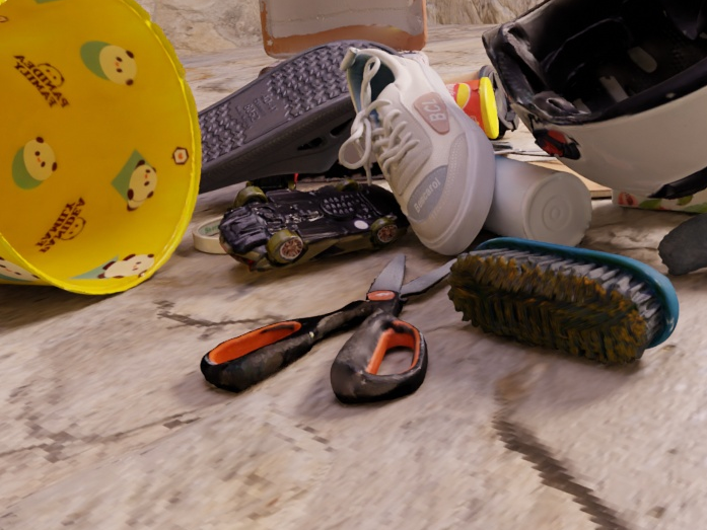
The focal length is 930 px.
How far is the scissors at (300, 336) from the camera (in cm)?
57.6
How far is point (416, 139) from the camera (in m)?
0.707
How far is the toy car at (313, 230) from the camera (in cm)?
72.1
